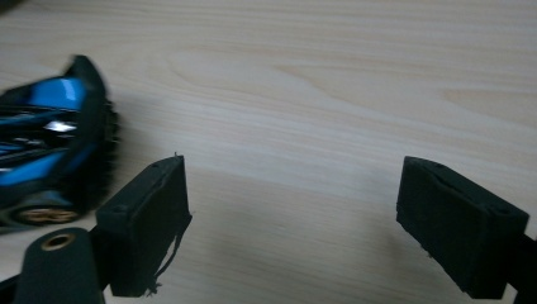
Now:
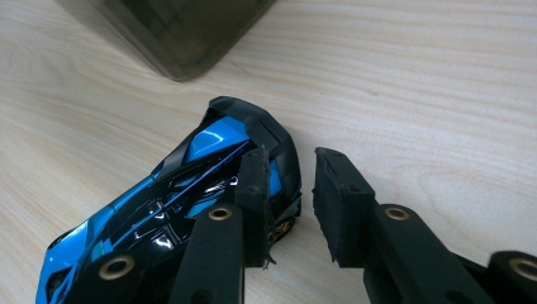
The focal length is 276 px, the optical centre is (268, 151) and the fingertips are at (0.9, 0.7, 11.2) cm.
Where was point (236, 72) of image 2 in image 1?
[36, 10]
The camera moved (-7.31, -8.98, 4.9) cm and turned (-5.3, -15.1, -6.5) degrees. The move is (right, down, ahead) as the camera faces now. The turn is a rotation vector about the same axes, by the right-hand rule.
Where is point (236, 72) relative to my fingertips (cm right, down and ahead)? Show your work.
In image 1: (36, 10)
Lens distortion: small
With the camera's turn undone = (36, 10) rotated by (5.3, 15.1, 6.5) degrees = (147, -18)
Shift in y = -18 - 72 = -90 px
Pixels from centre = -18 - 151 = -169 px
Depth = (focal length * move down - pixels from centre * move ahead) / shift = (276 * (-8.98) - (-169) * 4.9) / (-90) = (-2478.48 - (-828.1)) / (-90) = -1650.38 / (-90) = 18.3 cm
Right of the camera = (x - centre x) * depth / focal length = (236 - 268) * 18.3 / 276 = -2.1 cm
Down from the camera = (y - centre y) * depth / focal length = (72 - 151) * 18.3 / 276 = -5.2 cm
From the fingertips = (right, down, depth) - fingertips = (-2.1, -5.2, 18.3) - (0.9, 0.7, 11.2) = (-3.0, -5.9, 7.1) cm
Would closing now pinch that exact spot? no
